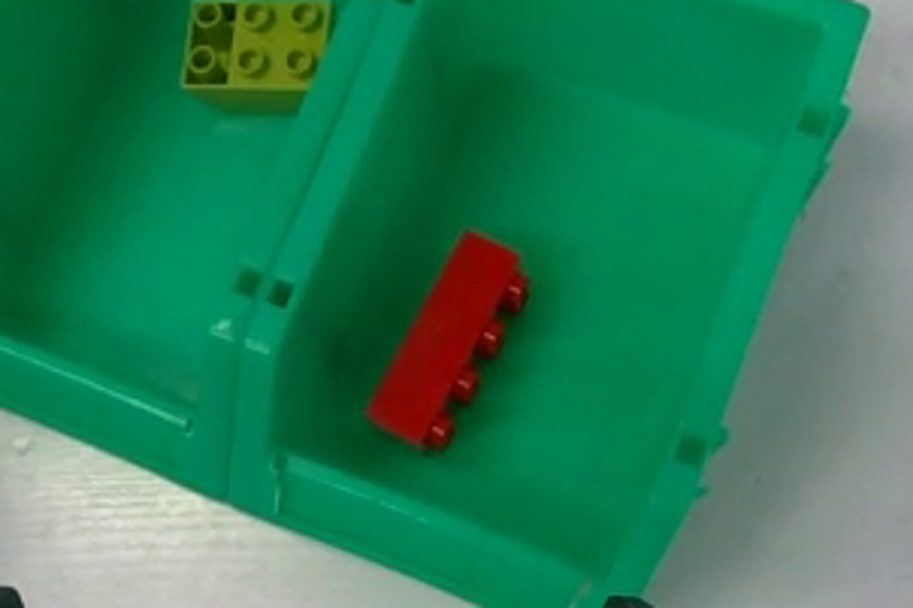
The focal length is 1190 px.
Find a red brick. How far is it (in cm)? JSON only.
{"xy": [445, 343], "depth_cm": 34.6}
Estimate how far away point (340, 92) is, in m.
0.315
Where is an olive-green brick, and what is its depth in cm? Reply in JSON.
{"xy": [258, 46], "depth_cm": 37.7}
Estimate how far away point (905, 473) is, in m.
0.353
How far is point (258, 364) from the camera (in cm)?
31.2
